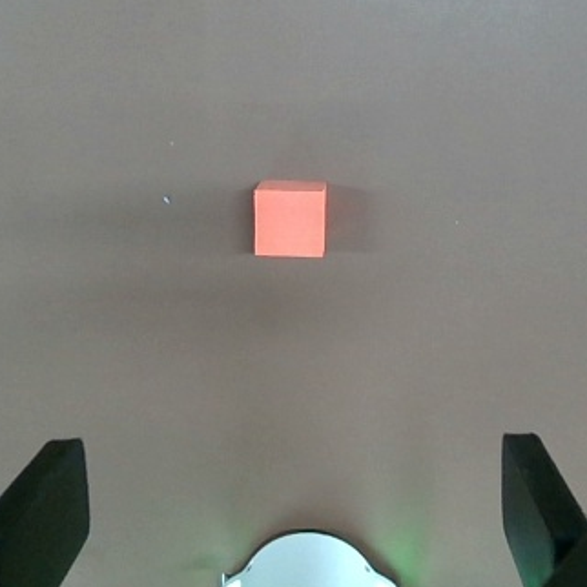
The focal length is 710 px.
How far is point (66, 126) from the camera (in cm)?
67.3
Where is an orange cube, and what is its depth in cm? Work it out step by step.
Position in the image: (290, 206)
Opposite edges: (289, 181), (289, 256)
Size in the image = 256 - 181 = 75 px
Physical size ≈ 6.7 cm
Depth = focal length × physical size / size in the image = 710 × 6.7 / 75 = 63.4 cm
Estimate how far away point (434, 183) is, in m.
0.68
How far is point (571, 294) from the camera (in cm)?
69.8
